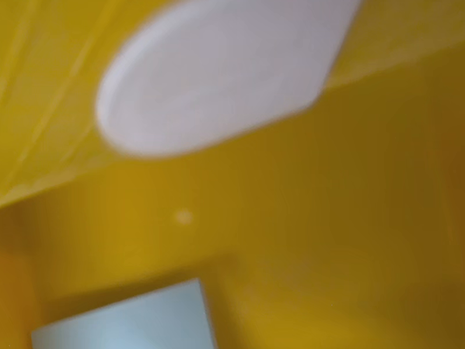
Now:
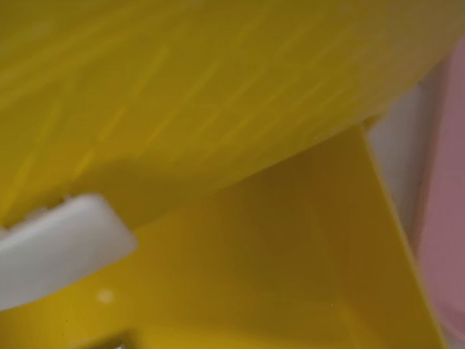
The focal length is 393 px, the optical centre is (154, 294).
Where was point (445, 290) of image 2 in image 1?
out of view
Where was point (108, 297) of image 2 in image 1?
[187, 219]
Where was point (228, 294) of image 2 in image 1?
[321, 234]
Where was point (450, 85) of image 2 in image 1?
out of view
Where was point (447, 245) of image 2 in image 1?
out of view
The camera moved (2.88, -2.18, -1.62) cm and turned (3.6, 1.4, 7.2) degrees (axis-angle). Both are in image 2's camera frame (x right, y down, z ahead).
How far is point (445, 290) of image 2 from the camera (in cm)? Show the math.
In image 1: out of view, so can't triangulate
Estimated depth ≈ 17.5 cm
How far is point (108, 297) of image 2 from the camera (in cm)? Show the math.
In image 1: (187, 219)
Lens distortion: small, but non-square pixels can throw off triangulation
Estimated depth ≈ 19.3 cm
